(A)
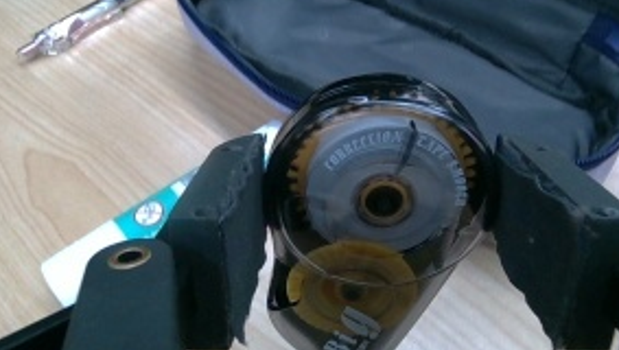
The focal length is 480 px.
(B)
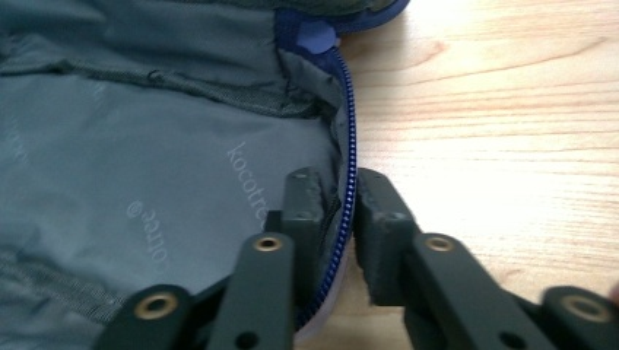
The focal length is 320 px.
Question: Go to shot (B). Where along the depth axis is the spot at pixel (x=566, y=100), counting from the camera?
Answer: 12.6 cm

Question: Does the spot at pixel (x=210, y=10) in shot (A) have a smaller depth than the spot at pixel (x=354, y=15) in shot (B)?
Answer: nope

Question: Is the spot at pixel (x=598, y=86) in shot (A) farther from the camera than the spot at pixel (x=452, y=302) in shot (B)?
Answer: yep

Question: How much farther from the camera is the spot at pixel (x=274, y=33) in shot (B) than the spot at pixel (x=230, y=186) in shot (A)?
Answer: 4.0 cm

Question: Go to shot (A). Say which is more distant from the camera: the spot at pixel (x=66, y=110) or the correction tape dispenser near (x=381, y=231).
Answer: the spot at pixel (x=66, y=110)

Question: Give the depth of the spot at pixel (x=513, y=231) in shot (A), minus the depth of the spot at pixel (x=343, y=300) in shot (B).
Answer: -2.6 cm

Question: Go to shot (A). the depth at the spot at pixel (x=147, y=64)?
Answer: 25.7 cm

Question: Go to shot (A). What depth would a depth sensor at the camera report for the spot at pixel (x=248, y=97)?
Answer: 23.6 cm

